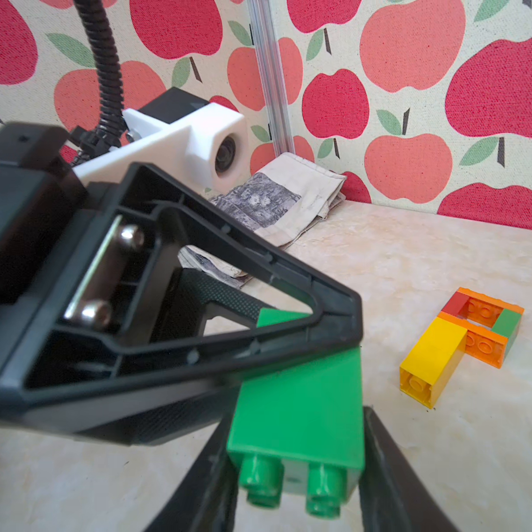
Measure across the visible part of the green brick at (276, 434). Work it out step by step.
True span ~ 3.7 cm
Edges: (229, 436), (363, 432)
Apparent span = sqrt((363 - 229)**2 + (436 - 432)**2) = 134 px
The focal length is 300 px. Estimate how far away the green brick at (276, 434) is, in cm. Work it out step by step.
Distance from the camera = focal length * true span / apparent span = 300 * 3.7 / 134 = 8.3 cm
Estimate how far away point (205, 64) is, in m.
0.626
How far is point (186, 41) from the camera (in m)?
0.590
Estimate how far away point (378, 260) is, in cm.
49.3
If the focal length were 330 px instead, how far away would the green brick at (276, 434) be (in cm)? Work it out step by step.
Distance from the camera = focal length * true span / apparent span = 330 * 3.7 / 134 = 9.1 cm
